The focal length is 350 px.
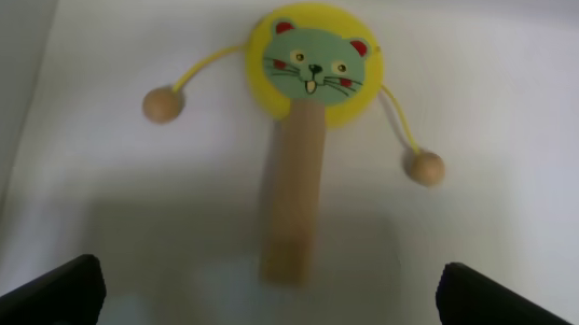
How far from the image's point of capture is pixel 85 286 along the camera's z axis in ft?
0.28

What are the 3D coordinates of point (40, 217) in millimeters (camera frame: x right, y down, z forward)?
(-94, 21, 127)

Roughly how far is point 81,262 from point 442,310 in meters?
0.10

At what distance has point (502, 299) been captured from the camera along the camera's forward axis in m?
0.08

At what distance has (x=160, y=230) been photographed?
13.3cm

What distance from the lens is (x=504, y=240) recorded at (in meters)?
0.15

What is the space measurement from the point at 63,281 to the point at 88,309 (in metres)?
0.01

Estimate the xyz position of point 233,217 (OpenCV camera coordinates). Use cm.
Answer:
(-2.2, 2.2, 13.8)

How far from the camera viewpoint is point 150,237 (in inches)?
5.19

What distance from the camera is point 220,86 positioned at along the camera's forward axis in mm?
150

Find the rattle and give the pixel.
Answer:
[299,144]

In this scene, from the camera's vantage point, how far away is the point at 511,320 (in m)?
0.07

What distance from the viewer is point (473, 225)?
5.95 inches
